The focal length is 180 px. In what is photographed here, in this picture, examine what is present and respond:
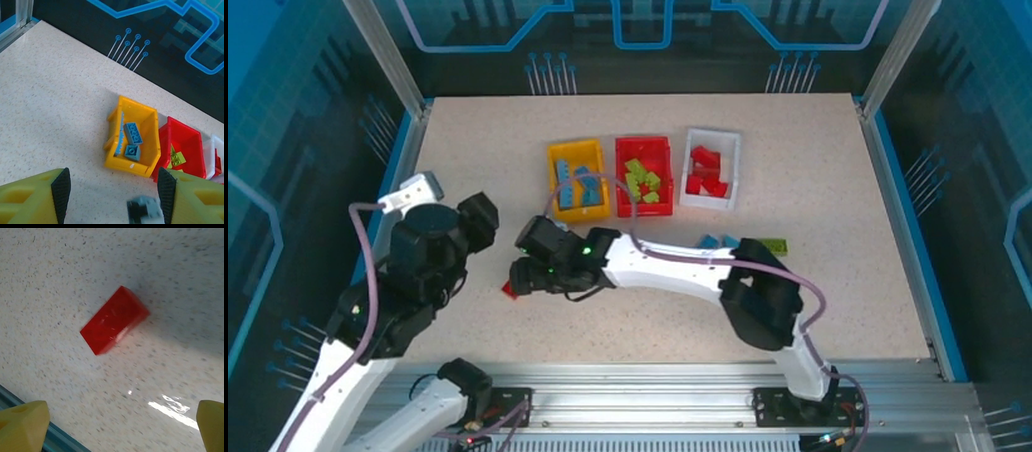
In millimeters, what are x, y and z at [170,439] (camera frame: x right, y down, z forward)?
(56, 95, 170)

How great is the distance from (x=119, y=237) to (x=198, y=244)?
7.7 centimetres

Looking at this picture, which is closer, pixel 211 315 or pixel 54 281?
pixel 211 315

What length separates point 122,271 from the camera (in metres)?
0.185

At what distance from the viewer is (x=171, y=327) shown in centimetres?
16.4

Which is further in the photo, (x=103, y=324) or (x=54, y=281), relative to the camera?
(x=54, y=281)

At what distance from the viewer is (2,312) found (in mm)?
291

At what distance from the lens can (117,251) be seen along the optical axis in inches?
7.37

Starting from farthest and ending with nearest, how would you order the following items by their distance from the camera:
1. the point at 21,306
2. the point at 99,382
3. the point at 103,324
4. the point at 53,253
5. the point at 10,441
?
1. the point at 21,306
2. the point at 53,253
3. the point at 99,382
4. the point at 103,324
5. the point at 10,441

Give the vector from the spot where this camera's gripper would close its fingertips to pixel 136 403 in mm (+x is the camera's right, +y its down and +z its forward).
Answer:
(20, 30, 93)

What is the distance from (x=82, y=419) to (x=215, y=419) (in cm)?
18.0

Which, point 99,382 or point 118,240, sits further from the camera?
point 99,382

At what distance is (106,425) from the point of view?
0.206 meters

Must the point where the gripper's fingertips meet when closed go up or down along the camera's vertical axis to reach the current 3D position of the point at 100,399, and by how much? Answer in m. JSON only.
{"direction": "down", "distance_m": 0.032}

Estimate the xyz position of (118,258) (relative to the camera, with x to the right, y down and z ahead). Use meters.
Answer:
(0.007, -0.084, 0.186)

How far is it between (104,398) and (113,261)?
0.148m

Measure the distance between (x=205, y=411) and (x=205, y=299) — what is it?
10.0 cm

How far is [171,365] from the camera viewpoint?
166 mm

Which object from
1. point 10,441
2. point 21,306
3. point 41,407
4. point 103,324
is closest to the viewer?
point 10,441

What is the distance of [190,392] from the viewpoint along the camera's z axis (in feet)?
0.522

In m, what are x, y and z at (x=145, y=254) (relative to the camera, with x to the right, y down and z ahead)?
(0.032, -0.081, 0.172)

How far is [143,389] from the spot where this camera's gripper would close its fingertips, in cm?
9.3

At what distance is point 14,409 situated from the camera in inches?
3.17

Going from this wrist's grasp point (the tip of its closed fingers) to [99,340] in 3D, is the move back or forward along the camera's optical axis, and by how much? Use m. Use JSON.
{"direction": "forward", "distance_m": 0.083}

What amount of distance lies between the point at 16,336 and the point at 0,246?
0.460 feet

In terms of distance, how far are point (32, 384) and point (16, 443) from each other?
0.706 feet

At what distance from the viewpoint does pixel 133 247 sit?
178 mm
